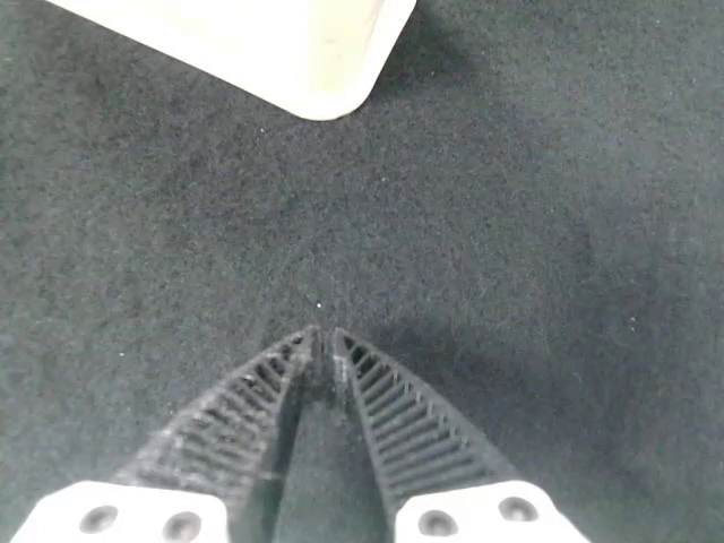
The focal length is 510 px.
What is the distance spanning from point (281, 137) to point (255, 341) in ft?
0.200

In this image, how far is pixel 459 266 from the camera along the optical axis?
15.2 centimetres

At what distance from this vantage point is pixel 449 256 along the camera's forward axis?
0.498ft

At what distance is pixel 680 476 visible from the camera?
0.145 metres

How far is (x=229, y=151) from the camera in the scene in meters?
0.153

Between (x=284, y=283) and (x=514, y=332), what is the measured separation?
0.068 m

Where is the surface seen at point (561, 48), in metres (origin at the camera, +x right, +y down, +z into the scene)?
(0.066, -0.069, 0.166)

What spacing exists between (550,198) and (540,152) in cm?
1.5

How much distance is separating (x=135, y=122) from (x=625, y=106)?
151mm

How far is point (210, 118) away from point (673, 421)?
0.161m

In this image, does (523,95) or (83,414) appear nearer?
(83,414)

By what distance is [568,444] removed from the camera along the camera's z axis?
0.144 metres

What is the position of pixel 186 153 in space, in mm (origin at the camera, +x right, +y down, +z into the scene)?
(-50, -32, 152)

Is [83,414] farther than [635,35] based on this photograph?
No

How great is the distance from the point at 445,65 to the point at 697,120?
0.083 meters

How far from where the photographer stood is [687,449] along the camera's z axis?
14.7cm

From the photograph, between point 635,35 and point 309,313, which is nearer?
point 309,313

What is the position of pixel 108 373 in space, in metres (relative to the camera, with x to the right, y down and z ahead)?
(-0.066, 0.029, 0.138)

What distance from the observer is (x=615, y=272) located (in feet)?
0.509

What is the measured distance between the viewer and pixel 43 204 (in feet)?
0.478

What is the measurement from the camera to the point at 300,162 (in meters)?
0.154
